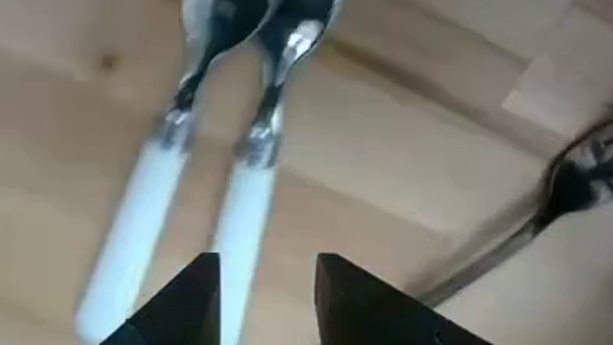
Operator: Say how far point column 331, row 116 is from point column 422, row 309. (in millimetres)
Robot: 91
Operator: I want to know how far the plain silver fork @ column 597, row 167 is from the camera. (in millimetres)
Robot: 176
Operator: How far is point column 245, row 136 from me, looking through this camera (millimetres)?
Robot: 165
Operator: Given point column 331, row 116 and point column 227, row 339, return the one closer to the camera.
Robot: point column 331, row 116
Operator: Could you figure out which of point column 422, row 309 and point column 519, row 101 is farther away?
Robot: point column 519, row 101
